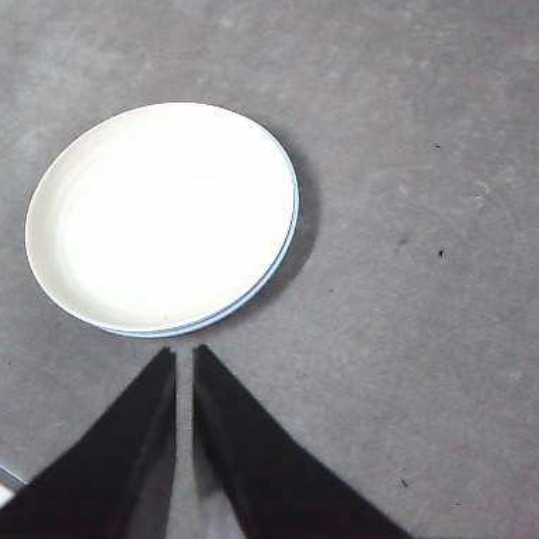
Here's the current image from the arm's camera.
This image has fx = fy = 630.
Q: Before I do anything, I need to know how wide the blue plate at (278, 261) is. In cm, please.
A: 21.1 cm
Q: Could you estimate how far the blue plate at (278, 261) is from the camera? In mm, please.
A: 435 mm
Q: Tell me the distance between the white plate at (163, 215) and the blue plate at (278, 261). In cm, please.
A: 10.3 cm
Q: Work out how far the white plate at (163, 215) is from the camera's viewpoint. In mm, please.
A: 490 mm
